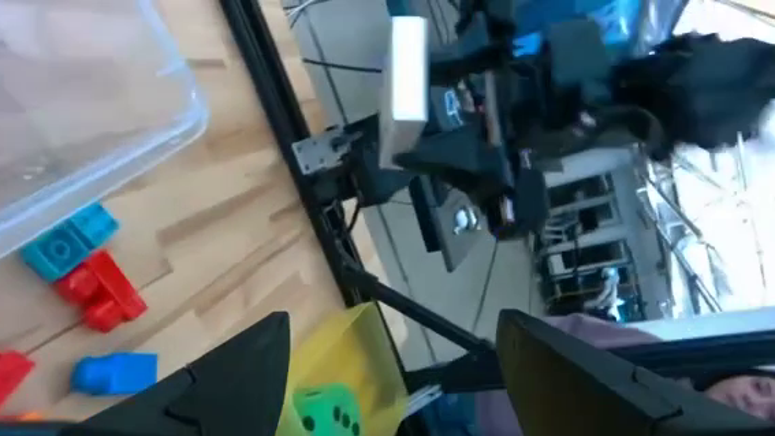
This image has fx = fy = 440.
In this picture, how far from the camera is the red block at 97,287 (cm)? 35.7 centimeters.
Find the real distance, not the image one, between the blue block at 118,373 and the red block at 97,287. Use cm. 7.1 centimeters.
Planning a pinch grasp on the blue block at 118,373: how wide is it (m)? 0.031 meters.
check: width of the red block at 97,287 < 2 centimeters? No.
